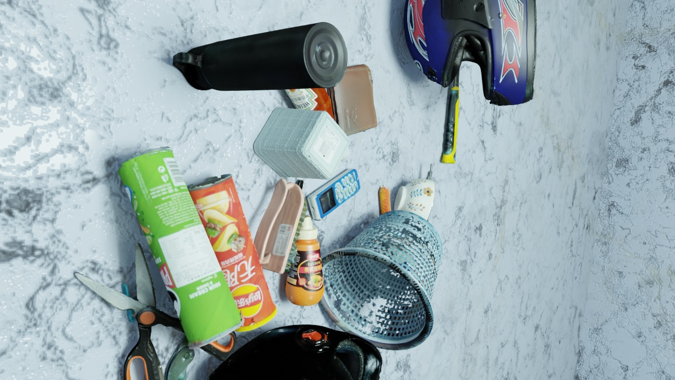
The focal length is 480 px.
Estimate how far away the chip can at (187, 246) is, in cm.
58.9
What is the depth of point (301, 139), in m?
0.713
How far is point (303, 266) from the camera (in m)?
0.787
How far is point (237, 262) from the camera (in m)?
0.646
